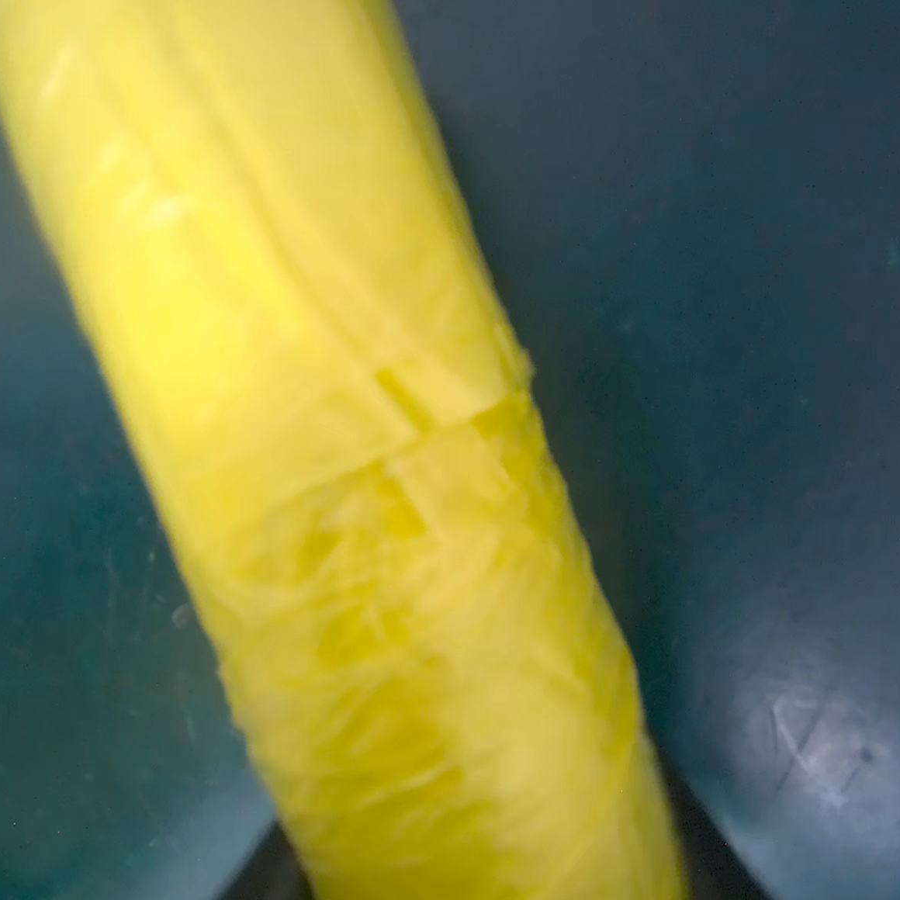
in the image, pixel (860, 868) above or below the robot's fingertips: below
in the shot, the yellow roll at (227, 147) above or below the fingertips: above
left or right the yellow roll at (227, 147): left
